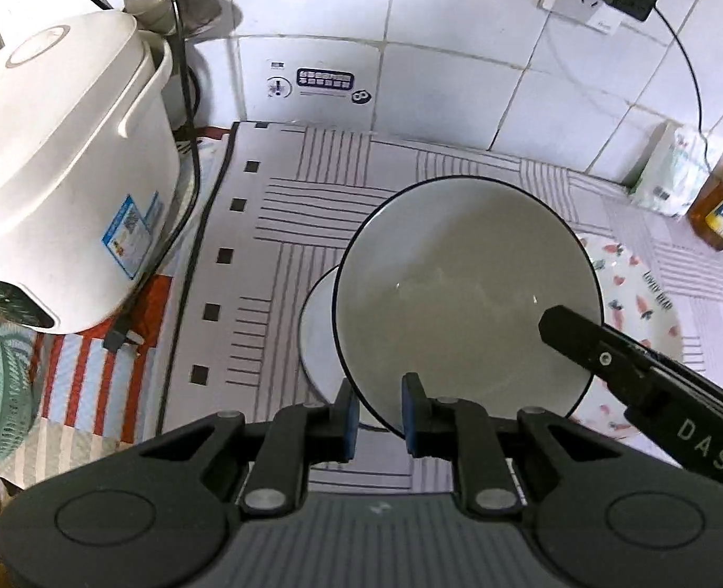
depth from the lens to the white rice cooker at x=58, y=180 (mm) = 180
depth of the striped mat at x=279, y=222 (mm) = 371
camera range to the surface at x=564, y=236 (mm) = 150
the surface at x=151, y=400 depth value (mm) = 287
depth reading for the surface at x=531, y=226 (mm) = 156
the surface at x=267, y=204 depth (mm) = 377
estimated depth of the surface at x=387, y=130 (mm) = 442
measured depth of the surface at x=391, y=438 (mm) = 294
